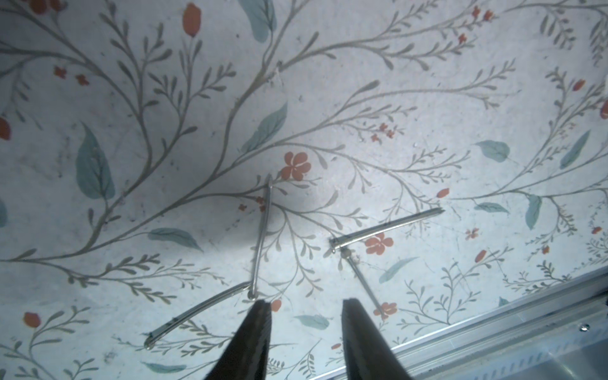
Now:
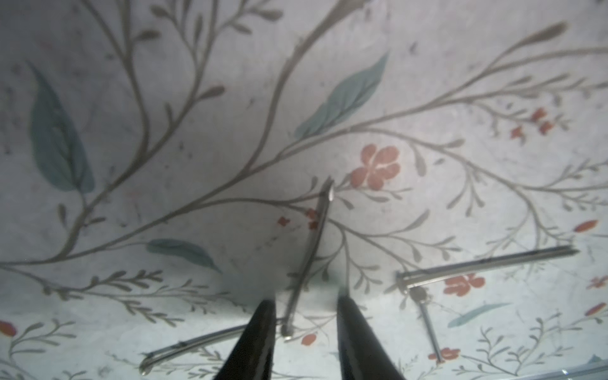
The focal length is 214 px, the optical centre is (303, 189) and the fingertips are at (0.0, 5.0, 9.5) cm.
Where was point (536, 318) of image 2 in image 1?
[442, 268]
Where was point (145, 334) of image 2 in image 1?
[145, 314]
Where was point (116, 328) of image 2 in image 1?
[122, 310]
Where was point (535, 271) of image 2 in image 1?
[424, 229]
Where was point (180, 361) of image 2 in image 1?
[174, 339]
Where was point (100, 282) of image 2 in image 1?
[113, 268]
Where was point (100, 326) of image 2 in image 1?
[109, 309]
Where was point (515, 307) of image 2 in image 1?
[423, 260]
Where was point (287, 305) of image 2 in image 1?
[251, 272]
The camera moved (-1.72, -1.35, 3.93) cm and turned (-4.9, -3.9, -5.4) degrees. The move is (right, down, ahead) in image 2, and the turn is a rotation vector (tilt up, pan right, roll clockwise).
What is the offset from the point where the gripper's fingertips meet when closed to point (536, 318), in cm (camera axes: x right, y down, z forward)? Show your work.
In image 1: (442, 268)
Lens distortion: small
With the camera's turn undone = (442, 268) rotated by (4.9, 3.9, 5.4) degrees = (451, 264)
Parallax in x = 451 - 536 = -85 px
Pixels from centre = 451 - 303 = 148 px
Depth = (focal length × move right - pixels from centre × move ahead) / parallax = (214 × (-1.72) - 148 × 3.93) / (-85) = (-368.08 - 581.64) / (-85) = -949.72 / (-85) = 11.2 cm
Right of the camera ≈ 12.3 cm
Down from the camera ≈ 6.3 cm
From the fingertips = (right, down, depth) - fingertips = (12.3, 6.3, 11.2) - (0.0, 5.0, 9.5) = (12.3, 1.3, 1.7) cm
If I closed now, would that point be between the fingertips? no
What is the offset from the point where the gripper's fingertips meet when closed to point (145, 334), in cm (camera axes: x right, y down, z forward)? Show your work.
In image 1: (145, 314)
Lens distortion: small
With the camera's turn undone = (145, 314) rotated by (4.9, 3.9, 5.4) degrees = (163, 272)
Parallax in y = 272 - 334 = -62 px
Pixels from centre = 272 - 189 = 83 px
Depth = (focal length × move down - pixels from centre × move ahead) / parallax = (214 × (-1.35) - 83 × 3.93) / (-62) = (-288.9 - 326.19) / (-62) = -615.09 / (-62) = 9.9 cm
Right of the camera ≈ -7.4 cm
Down from the camera ≈ 6.3 cm
From the fingertips = (right, down, depth) - fingertips = (-7.4, 6.3, 9.9) - (0.0, 5.0, 9.5) = (-7.4, 1.3, 0.4) cm
If I closed now, would that point be between the fingertips? no
